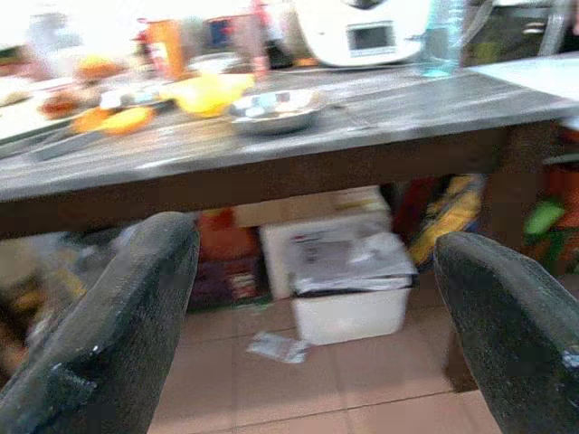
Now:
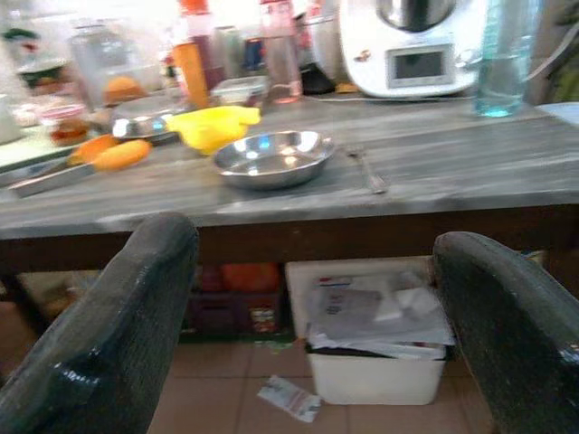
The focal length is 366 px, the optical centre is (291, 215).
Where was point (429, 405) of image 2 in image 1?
[397, 333]
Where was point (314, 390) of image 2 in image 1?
[299, 336]
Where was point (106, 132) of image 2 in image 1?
[93, 106]
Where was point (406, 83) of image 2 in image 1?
[362, 53]
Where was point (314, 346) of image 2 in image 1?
[300, 291]
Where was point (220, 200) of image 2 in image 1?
[235, 145]
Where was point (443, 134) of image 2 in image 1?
[400, 89]
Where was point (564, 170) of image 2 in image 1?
[493, 104]
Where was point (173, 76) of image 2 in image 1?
[146, 53]
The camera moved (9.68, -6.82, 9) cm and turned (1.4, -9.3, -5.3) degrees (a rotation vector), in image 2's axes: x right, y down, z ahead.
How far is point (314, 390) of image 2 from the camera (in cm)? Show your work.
Same point in image 1: (299, 336)
Lens distortion: small
Corrected for the turn = (299, 336) rotated by (-1.4, 9.3, 5.3) degrees = (347, 351)
Shift in y = 351 - 390 = -39 px
Pixels from centre = 351 - 215 = 136 px
Depth = (focal length * move down - pixels from centre * move ahead) / shift = (366 * (-6.82) - 136 * 9) / (-39) = (-2496.12 - 1224) / (-39) = -3720.12 / (-39) = 95.4 cm
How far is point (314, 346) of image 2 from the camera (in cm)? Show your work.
Same point in image 1: (300, 291)
Lens distortion: small
Corrected for the turn = (300, 291) rotated by (-1.4, 9.3, 5.3) degrees = (353, 305)
Shift in y = 305 - 346 = -41 px
Pixels from centre = 305 - 215 = 90 px
Depth = (focal length * move down - pixels from centre * move ahead) / shift = (366 * (-6.82) - 90 * 9) / (-41) = (-2496.12 - 810) / (-41) = -3306.12 / (-41) = 80.6 cm
